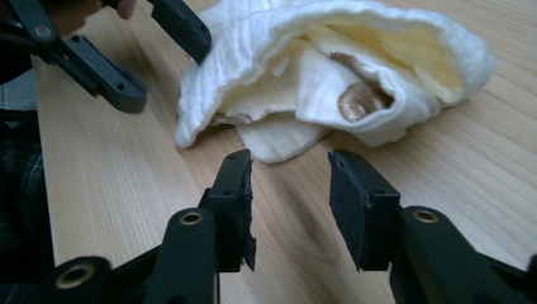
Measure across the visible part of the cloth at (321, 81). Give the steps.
Real size ≈ 16.5 cm
Opposite edges: (181, 81), (485, 81)
Size in pixels = 485 - 181 = 304 px
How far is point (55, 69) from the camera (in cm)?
23.4
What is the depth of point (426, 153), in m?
0.132
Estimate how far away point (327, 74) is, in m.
0.134
